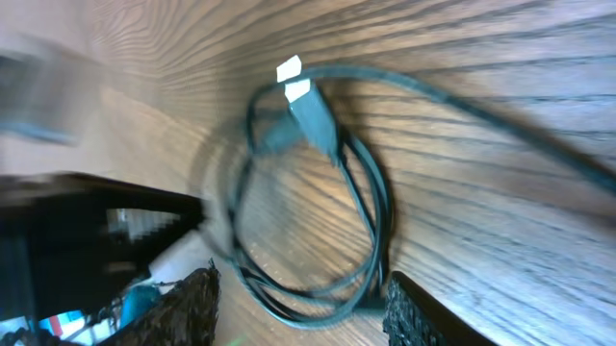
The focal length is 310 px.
Operator: In this picture, how far from the camera is point 471,113?
Options: 10.9 centimetres | 17.6 centimetres | 6.7 centimetres
Robot: 10.9 centimetres
Operator: How much distance separates the camera from point 352,325?
Options: 78.3 centimetres | 38.1 centimetres | 18.5 centimetres | 161.1 centimetres
Robot: 18.5 centimetres
Operator: Check the photo: how much farther is point 311,234 than point 548,127?
Options: 57.3 centimetres | 32.6 centimetres | 18.5 centimetres | 10.5 centimetres
Robot: 10.5 centimetres
Operator: In terms of distance from the camera, by what margin does point 71,300 exceed point 436,140?
Options: 2.3 centimetres | 1.1 centimetres
Robot: 2.3 centimetres
Operator: Compute the norm of the vector from point 471,113 to point 436,140.
Robot: 1.6 centimetres.
Operator: Can you tell how far point 178,260 is from the camera?
Options: 34.2 centimetres | 24.0 centimetres | 48.6 centimetres | 69.1 centimetres
Robot: 48.6 centimetres
Operator: Estimate the true distance between point 548,127 and point 352,325.
Options: 10.0 centimetres | 14.7 centimetres
Robot: 14.7 centimetres
Operator: how far between point 178,260 and point 71,300
Options: 36.2 centimetres | 13.6 centimetres | 22.2 centimetres | 8.3 centimetres
Robot: 36.2 centimetres
